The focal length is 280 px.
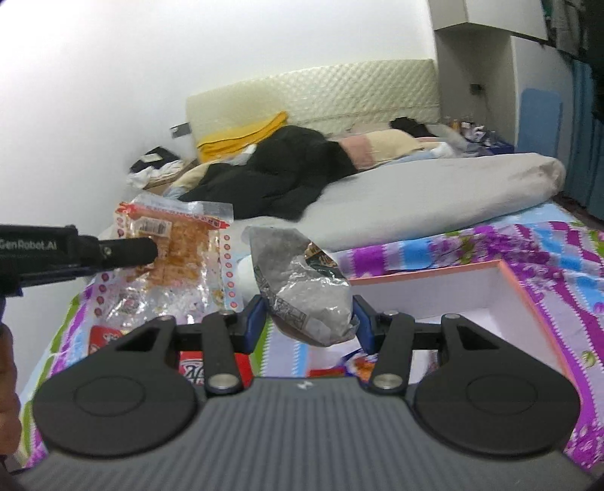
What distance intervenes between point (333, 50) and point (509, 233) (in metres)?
1.703

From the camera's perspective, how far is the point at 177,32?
5.015 feet

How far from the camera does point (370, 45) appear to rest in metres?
1.612

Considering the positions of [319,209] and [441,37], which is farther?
[441,37]

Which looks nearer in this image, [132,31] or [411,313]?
[411,313]

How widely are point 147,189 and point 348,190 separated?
1448 millimetres

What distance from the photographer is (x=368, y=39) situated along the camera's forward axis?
1591 millimetres

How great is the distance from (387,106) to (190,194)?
1495 millimetres

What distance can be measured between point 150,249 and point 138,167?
1.953 m

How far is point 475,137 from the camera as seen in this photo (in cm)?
167.5

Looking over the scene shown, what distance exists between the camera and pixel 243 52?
1645mm

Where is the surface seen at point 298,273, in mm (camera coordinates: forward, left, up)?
(140, 4, -20)

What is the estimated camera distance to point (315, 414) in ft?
0.154

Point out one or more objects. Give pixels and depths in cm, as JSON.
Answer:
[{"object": "crumpled silver foil snack bag", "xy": [302, 291], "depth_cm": 13.1}, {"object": "salmon-pink cardboard box", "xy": [525, 300], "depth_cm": 32.3}]

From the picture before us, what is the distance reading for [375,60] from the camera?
63.88 inches

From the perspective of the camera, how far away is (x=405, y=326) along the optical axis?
0.277 feet

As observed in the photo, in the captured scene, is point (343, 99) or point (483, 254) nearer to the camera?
point (483, 254)

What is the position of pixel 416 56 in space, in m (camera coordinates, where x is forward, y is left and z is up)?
(1.626, -0.802, 1.291)
